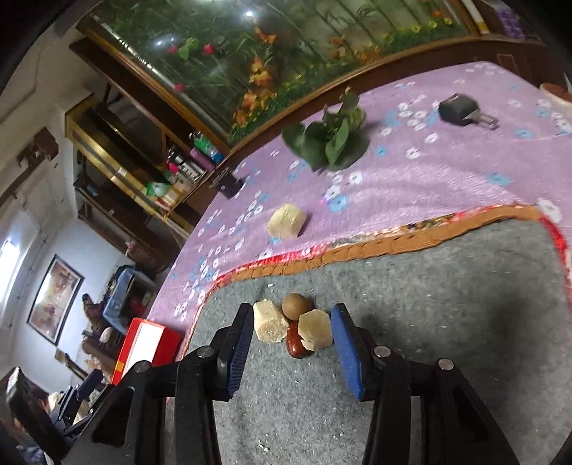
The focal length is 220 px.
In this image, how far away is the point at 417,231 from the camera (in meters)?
0.143

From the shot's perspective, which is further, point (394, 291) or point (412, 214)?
point (412, 214)

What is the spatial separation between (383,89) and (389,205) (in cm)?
38.4

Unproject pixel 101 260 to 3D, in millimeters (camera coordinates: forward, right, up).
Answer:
(3773, -4351, -126)

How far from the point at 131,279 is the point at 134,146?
93.84 inches

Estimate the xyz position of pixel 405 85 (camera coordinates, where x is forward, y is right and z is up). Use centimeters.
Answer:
(31.0, 24.8, 35.7)

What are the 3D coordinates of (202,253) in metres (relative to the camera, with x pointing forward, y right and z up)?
(0.454, -0.185, 0.004)

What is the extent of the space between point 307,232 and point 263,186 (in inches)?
9.40

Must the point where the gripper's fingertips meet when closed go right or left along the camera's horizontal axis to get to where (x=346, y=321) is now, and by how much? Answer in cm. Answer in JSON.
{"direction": "right", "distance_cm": 2.7}

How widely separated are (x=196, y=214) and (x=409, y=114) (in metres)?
2.348

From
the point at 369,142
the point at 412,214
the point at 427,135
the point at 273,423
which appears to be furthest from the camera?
the point at 369,142

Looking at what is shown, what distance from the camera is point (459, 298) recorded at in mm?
103

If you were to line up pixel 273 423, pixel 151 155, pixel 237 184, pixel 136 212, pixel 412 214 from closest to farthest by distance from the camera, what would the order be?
pixel 273 423
pixel 412 214
pixel 237 184
pixel 151 155
pixel 136 212

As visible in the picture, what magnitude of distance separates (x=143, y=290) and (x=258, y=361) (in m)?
4.159

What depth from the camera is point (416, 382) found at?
60 mm

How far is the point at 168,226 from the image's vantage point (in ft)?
6.991

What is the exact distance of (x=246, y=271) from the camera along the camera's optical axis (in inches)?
10.37

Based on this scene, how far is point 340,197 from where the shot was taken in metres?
0.244

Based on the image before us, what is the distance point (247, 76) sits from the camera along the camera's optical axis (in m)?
0.988

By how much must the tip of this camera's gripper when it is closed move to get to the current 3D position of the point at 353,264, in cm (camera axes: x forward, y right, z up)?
(4.2, 5.1, 2.8)

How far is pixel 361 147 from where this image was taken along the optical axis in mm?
273

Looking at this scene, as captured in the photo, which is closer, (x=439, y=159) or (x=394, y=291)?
(x=394, y=291)

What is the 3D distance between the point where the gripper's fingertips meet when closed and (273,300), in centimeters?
8.6

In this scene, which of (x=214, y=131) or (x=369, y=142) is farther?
(x=214, y=131)

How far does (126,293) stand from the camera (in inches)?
118.22

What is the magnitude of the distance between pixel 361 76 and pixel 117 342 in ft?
15.464

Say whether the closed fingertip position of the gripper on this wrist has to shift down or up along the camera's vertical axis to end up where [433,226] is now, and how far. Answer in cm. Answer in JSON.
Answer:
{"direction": "up", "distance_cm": 5.7}
